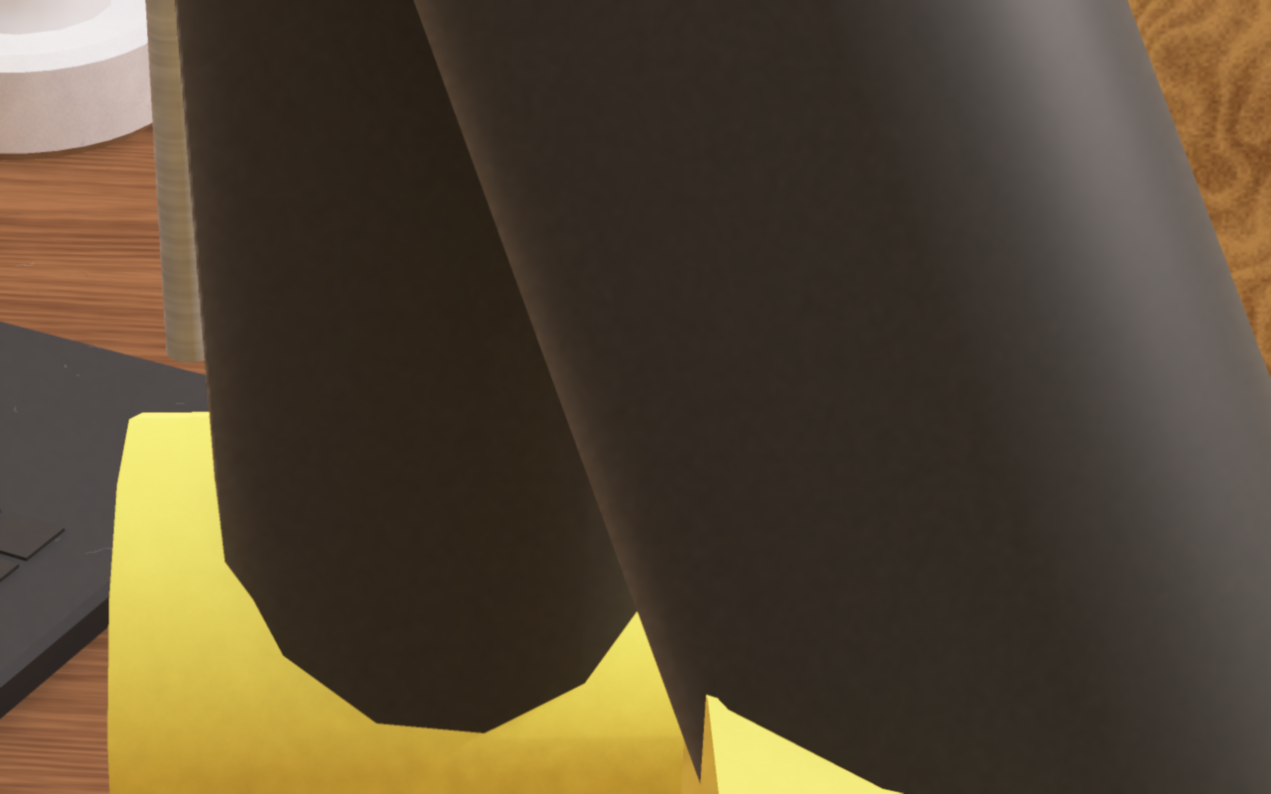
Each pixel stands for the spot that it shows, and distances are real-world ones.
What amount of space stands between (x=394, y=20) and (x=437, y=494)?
8.7 centimetres

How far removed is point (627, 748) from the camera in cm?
53.2

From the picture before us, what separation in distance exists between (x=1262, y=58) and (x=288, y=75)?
0.204 m

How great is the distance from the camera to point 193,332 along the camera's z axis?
2.363ft

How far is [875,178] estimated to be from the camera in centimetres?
34.6

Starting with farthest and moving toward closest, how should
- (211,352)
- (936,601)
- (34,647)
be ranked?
(34,647) > (211,352) > (936,601)

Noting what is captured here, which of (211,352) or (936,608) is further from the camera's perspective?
(211,352)

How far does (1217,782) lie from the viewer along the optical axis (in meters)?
0.344

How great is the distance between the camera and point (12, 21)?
3.362ft

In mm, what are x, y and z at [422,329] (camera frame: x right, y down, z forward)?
(-30, -10, 473)

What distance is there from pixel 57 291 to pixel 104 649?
7.49 inches

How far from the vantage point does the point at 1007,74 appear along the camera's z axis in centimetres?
35.1

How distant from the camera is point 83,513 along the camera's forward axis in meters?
0.821

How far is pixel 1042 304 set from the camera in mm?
346

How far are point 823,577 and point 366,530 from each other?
0.539ft

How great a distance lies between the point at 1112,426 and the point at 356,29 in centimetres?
13.6

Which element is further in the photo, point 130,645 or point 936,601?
point 130,645

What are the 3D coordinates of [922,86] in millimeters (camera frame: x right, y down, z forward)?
(30, -32, 347)

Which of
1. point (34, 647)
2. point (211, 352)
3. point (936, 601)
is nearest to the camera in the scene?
point (936, 601)

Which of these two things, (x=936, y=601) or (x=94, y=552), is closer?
(x=936, y=601)

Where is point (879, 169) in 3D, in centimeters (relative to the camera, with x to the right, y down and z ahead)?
(2.5, -2.4, 34.6)

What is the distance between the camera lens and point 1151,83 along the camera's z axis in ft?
1.213

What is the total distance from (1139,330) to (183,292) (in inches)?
15.49
